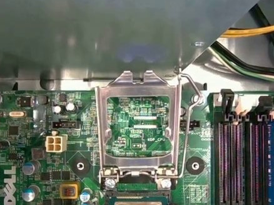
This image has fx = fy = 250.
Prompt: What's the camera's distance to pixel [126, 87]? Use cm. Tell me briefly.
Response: Roughly 14.0 centimeters from the viewpoint.

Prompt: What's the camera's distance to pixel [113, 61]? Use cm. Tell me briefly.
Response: Roughly 12.4 centimeters from the viewpoint.

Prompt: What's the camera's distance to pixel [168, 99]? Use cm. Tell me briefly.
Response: Roughly 16.5 centimeters from the viewpoint.

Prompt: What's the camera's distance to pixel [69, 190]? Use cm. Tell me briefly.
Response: Roughly 15.0 centimeters from the viewpoint.

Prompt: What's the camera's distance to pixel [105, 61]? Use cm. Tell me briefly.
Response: Roughly 12.4 centimeters from the viewpoint.

